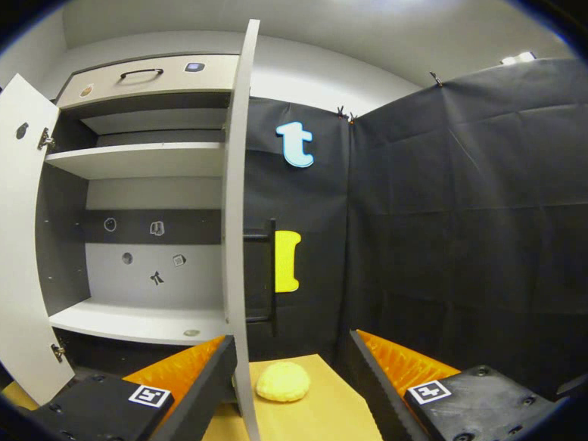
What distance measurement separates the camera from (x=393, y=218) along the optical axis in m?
0.99

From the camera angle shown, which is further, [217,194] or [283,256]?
[283,256]

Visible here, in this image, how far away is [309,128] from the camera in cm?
121.9

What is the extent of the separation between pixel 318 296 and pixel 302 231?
36.8cm

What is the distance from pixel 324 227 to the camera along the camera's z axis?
115.8 centimetres

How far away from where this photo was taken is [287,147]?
116.1 cm

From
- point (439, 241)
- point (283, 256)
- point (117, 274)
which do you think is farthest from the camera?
point (283, 256)

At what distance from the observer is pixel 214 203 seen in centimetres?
68.1

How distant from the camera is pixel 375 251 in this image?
41.60 inches

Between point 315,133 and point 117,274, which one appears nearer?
point 117,274

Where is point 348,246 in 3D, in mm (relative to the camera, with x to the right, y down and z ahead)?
(268, 146, 1164)

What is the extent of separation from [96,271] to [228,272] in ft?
2.19

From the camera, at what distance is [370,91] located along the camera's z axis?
1501 mm

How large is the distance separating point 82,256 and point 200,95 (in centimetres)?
62.3

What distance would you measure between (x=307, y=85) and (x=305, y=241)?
3.665ft

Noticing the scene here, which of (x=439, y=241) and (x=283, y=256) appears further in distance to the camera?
(x=283, y=256)

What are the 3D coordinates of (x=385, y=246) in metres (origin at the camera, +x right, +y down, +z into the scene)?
(0.404, 0.126, 1.013)

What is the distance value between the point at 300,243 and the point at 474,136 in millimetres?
924

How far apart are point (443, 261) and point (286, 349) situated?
2.822ft

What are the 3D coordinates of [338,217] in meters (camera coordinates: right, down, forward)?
(0.220, -0.018, 1.183)

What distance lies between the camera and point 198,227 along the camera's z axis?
0.66 metres

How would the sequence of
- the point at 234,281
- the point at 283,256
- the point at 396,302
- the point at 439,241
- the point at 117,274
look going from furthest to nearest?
the point at 283,256 > the point at 396,302 > the point at 439,241 > the point at 117,274 > the point at 234,281

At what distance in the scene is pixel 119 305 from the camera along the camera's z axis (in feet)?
1.73
